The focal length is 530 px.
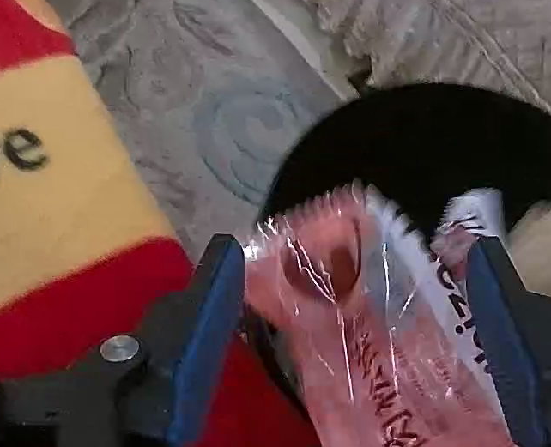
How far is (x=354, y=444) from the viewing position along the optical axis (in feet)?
0.420

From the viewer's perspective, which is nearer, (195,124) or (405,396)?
(405,396)

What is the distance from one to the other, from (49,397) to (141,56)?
85.3 cm

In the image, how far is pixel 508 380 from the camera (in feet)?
0.280

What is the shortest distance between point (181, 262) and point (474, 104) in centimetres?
16.8

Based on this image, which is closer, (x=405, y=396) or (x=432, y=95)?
(x=405, y=396)

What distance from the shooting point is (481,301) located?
0.346ft

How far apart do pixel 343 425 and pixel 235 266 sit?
5.3 centimetres

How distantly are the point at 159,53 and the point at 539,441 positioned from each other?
35.07 inches

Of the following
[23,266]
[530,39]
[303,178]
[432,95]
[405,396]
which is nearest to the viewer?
[405,396]

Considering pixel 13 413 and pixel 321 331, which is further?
pixel 321 331

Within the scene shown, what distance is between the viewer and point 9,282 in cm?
14.3

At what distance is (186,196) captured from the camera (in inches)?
29.37

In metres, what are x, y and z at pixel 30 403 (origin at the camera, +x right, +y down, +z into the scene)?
(-0.042, 0.032, 0.079)

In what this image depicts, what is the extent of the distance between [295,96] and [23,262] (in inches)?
30.12

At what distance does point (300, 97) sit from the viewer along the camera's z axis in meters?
0.869

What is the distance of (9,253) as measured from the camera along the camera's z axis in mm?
148

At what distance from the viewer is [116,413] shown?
0.241 ft

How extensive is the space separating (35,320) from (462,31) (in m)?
0.648

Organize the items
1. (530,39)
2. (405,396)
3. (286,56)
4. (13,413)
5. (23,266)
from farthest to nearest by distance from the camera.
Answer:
(286,56) → (530,39) → (23,266) → (405,396) → (13,413)

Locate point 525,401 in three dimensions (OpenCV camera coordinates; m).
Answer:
(0.038, 0.030, 0.075)

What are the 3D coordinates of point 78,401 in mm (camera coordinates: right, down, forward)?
(-31, 28, 75)

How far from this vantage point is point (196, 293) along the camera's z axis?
103 millimetres
